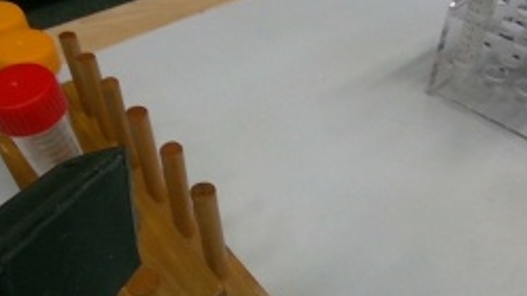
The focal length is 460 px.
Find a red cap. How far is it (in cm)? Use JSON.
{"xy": [20, 92], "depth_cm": 12.8}
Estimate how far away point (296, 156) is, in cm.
30.2
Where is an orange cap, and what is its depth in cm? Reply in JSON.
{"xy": [24, 45], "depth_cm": 15.8}
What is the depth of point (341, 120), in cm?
32.9
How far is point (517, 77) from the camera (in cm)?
30.3
